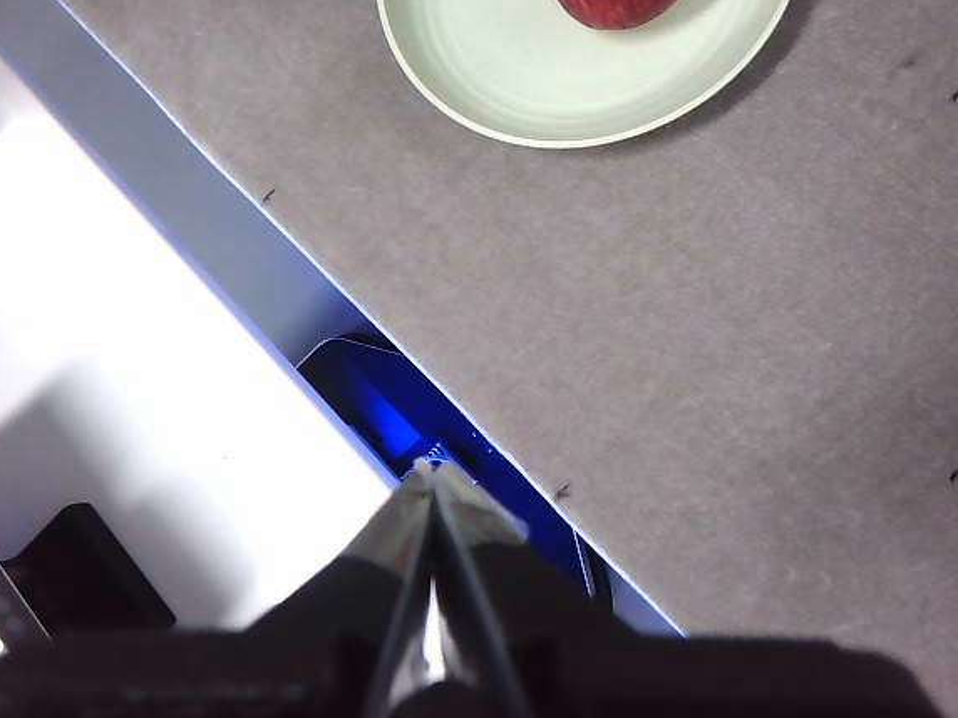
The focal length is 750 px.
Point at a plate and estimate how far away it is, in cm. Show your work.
Position in the image: (506, 59)
Endpoints: (389, 45), (762, 45)
Size in pixels = 762 - 389 = 373 px
Physical size: about 17.5 cm
Distance from the camera = focal length * physical size / size in pixels = 750 * 17.5 / 373 = 35.2 cm
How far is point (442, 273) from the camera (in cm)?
38.2
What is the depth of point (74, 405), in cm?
41.8
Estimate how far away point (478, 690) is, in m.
0.087
